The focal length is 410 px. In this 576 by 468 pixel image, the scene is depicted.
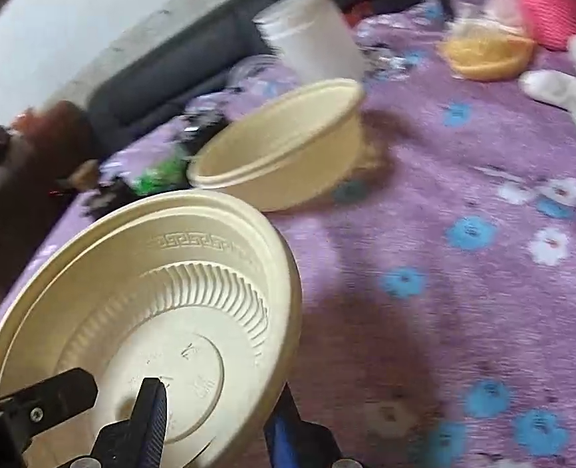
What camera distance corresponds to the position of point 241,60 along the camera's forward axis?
134.9cm

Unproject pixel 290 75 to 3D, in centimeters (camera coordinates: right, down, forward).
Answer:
(0.9, -17.5, 43.0)

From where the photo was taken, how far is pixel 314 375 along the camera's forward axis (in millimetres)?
184

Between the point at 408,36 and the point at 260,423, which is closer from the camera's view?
the point at 260,423

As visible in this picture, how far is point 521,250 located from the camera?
0.176 meters

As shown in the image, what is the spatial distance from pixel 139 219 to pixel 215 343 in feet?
0.226

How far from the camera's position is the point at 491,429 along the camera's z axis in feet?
0.416

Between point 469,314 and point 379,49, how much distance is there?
0.371m

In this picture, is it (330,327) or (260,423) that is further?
(330,327)

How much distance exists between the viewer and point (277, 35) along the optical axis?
380 millimetres

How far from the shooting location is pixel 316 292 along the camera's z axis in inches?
8.77

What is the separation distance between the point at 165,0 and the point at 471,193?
166.8 centimetres

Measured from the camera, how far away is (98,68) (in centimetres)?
164.9

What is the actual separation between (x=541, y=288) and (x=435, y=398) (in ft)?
0.226

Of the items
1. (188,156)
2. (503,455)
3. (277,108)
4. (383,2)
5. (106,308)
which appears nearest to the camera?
(503,455)

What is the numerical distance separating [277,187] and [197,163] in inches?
3.43

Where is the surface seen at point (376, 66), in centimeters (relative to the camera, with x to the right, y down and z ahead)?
(10.1, -18.1, 41.0)

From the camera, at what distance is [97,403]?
0.161 meters

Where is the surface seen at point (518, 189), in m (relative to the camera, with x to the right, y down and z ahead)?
(0.129, -0.028, 0.201)

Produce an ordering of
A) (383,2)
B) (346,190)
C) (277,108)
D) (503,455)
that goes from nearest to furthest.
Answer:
(503,455) < (346,190) < (277,108) < (383,2)

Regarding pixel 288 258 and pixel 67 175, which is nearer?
pixel 288 258

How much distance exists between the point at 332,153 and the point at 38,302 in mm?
192

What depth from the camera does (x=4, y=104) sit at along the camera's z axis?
1750 mm
